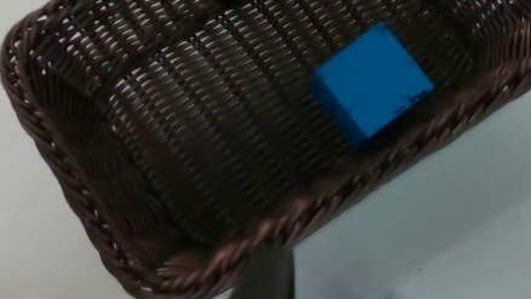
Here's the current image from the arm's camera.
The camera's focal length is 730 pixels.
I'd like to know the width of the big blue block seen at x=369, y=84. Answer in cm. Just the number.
6.3
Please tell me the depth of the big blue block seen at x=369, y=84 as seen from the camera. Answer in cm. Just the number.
42.1
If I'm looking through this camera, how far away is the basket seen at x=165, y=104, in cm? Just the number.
48.1
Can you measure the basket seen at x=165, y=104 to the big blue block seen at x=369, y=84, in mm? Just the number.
141
